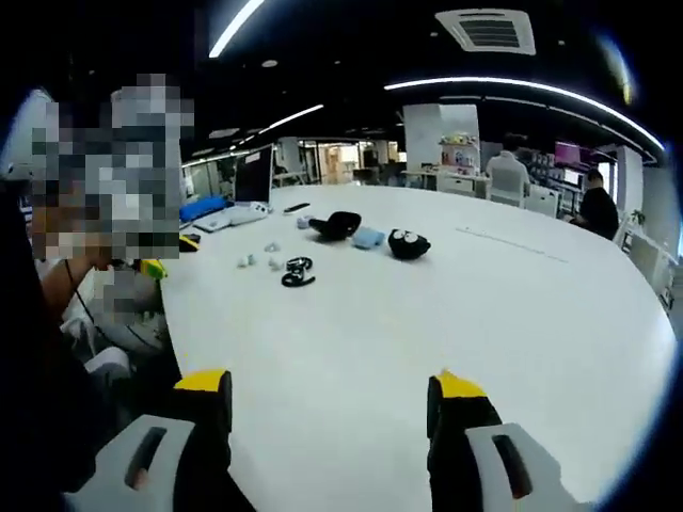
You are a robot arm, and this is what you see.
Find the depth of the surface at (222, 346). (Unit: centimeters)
roughly 20.8 centimeters
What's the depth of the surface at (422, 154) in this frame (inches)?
roughly 176.2 inches
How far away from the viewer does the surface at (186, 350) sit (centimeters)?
roughly 20.0 centimeters
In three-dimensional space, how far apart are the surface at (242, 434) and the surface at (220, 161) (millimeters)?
roughly 7075 millimeters
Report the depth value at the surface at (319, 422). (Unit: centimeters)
roughly 13.3 centimeters
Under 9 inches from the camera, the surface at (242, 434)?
yep
